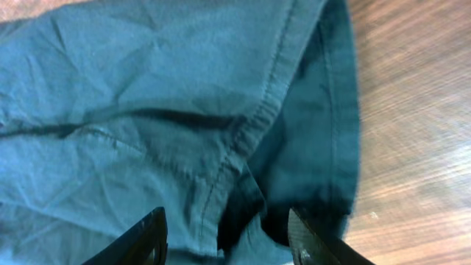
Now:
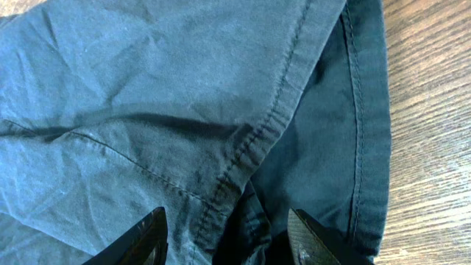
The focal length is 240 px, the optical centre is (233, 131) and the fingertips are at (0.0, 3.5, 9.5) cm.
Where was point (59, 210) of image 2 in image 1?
[77, 198]
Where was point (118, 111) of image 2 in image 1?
[124, 107]
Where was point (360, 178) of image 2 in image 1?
[337, 156]
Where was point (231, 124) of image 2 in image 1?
[228, 115]
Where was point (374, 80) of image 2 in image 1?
[346, 75]
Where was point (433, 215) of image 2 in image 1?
[396, 182]
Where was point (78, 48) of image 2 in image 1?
[86, 52]
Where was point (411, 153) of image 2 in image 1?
[376, 133]
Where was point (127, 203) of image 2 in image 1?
[141, 188]
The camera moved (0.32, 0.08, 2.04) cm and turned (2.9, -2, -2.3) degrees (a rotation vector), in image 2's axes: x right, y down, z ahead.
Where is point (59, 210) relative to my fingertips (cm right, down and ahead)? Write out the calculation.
In image 1: (77, 198)
Lens distortion: small
Corrected for the turn = (77, 198) rotated by (-2.9, 2, 2.3) degrees = (84, 204)
Parallax in x = 84 - 59 = 25 px
Pixels from centre = 84 - 233 = -149 px
Depth = (focal length × move right - pixels from centre × move ahead) / parallax = (240 × 0.32 - (-149) × 2.04) / 25 = (76.8 - (-303.96)) / 25 = 380.76 / 25 = 15.2 cm
Right of the camera = (x - centre x) × depth / focal length = (59 - 233) × 15.2 / 240 = -11.0 cm
Down from the camera = (y - centre y) × depth / focal length = (210 - 131) × 15.2 / 240 = 5.0 cm
From the fingertips = (right, down, depth) - fingertips = (-11.0, 5.0, 15.2) - (0.0, 3.5, 9.5) = (-11.0, 1.5, 5.7) cm
Between the fingers? no
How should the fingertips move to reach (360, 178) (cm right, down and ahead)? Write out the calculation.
In image 1: (337, 156)
Lens distortion: small, but the shift is too small to rely on once the turn is undone
Estimated depth ≈ 10.2 cm
Right of the camera = (x - centre x) × depth / focal length = (360 - 233) × 10.2 / 240 = 5.4 cm
Down from the camera = (y - centre y) × depth / focal length = (178 - 131) × 10.2 / 240 = 2.0 cm
From the fingertips = (right, down, depth) - fingertips = (5.4, 2.0, 10.2) - (0.0, 3.5, 9.5) = (5.4, -1.5, 0.7) cm
Between the fingers? no
